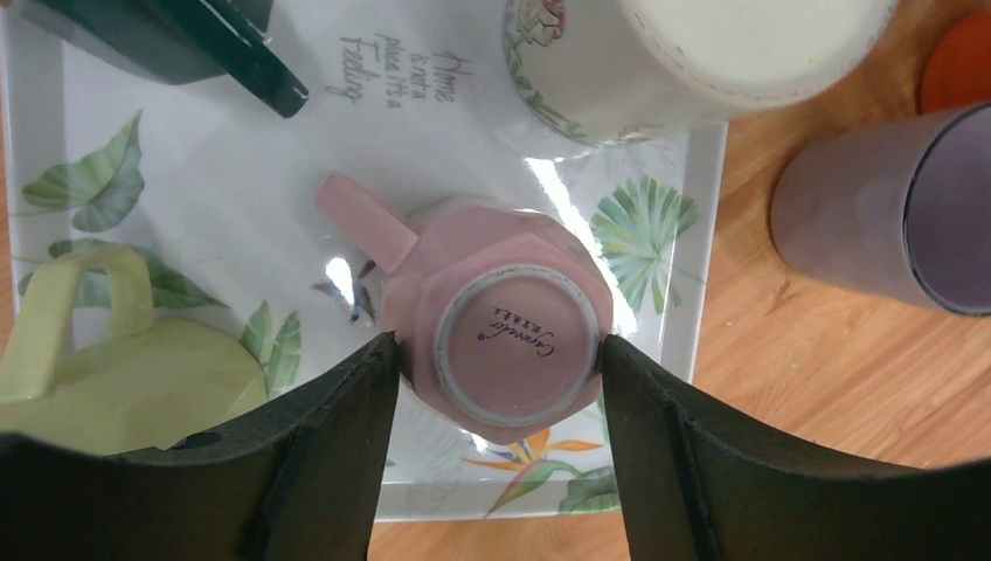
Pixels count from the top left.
Q1. Looking at the picture, are the fingertips to the right or to the left of the handle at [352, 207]?
A1. right

Q2. Destination is the leaf-print tray at [170, 170]. Moving the pink mug at [497, 297] there: closer to the camera or farther from the camera?
A2. farther

Q3. Looking from the gripper camera, is the yellow-green mug at [115, 397] or the dark green mug at [136, 32] the one closer to the fingertips?
A3. the yellow-green mug

Q4. For a robot that picked up the yellow-green mug at [115, 397], which way would it carry it to reach the pink mug at [497, 297], left or right in the frame?
A4. right

Q5. Taking the leaf-print tray at [170, 170] as the fixed target, in which direction, right or left, must the pink mug at [497, 297] travel within the frame?
A5. left

Q6. In the wrist camera image, which vertical direction is the dark green mug at [136, 32] from the leaf-print tray at [170, 170]? Reply with down or up.
A6. up

Q7. relative to the handle, is the pink mug at [497, 297] down or up in the photo
A7. down

Q8. Is it true that advancing the gripper 4 inches would make its fingertips overshoot the handle?
A8. yep

